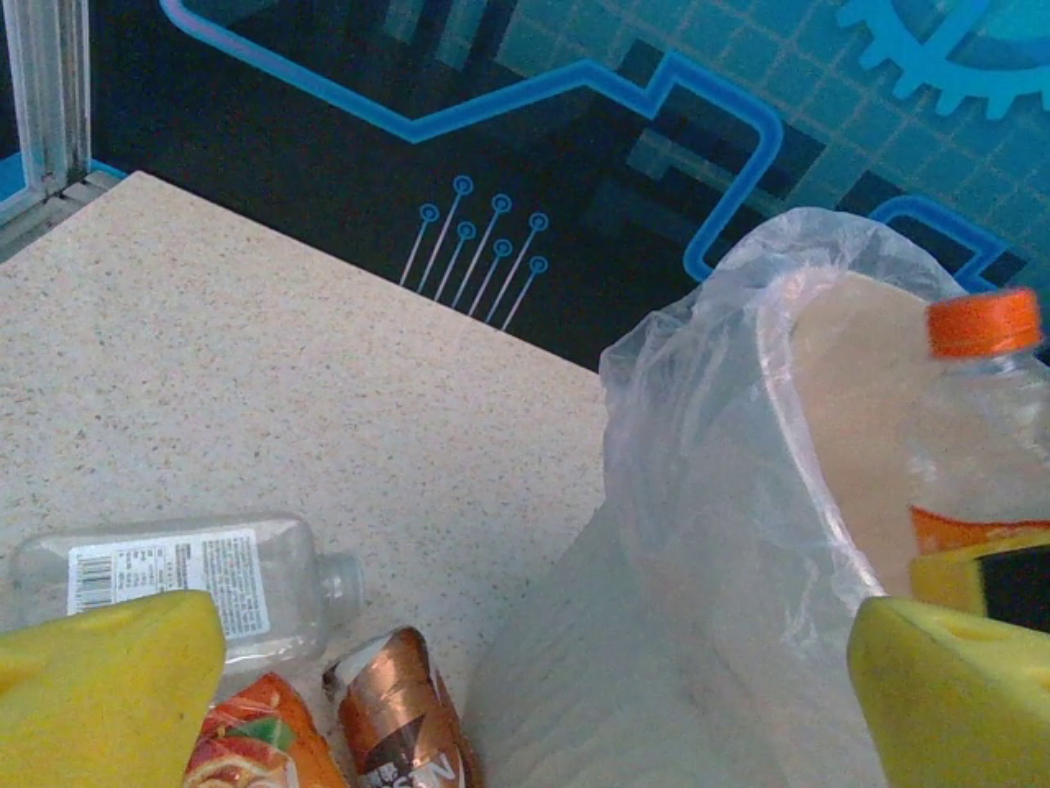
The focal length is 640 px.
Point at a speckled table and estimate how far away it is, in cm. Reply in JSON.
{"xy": [246, 376], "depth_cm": 47.8}
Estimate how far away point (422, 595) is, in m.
0.423
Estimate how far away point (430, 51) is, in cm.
49.1
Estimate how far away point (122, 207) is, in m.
0.537
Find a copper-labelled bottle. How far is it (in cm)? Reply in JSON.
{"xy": [397, 714], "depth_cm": 31.1}
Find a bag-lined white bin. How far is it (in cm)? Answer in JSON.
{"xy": [706, 526], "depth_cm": 18.4}
